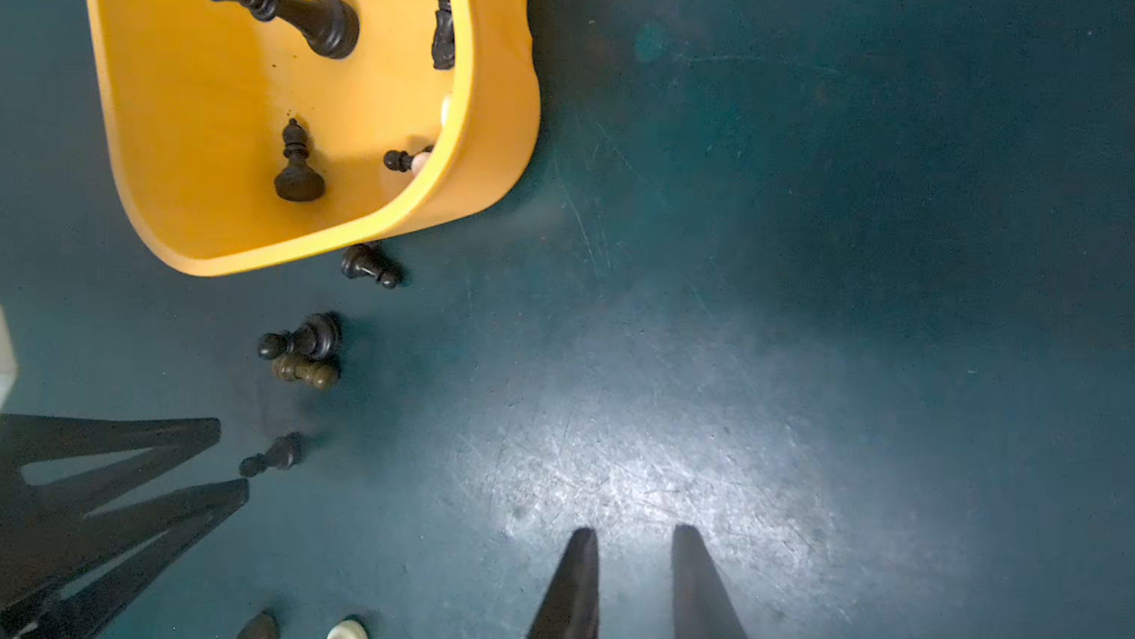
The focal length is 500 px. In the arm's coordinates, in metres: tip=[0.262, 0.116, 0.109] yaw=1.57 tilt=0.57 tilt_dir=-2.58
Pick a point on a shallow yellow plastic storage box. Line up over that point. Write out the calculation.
Shallow yellow plastic storage box: at (209, 77)
Spot straight below the gripper: (706, 421)
Gap right in the picture: about -0.213 m
Gap up in the picture: about 0.134 m
Picture right, in the arm's axes = (cos(yaw), sin(yaw)) = (cos(1.57), sin(1.57)) = (0.001, 1.000)
Picture up, in the arm's axes = (-sin(yaw), cos(yaw)) = (-1.000, 0.001)
Move = gap right * picture right + gap up * picture up = -0.213 * (0.001, 1.000) + 0.134 * (-1.000, 0.001) = (-0.134, -0.213) m
Target = tip + move = (0.262, 0.116) + (-0.134, -0.213) = (0.128, -0.097) m
Length of the move = sqrt((-0.134)^2 + (-0.213)^2) = 0.252 m
Lined up to begin with (within 0.02 m)? 0.252 >= 0.02, so no
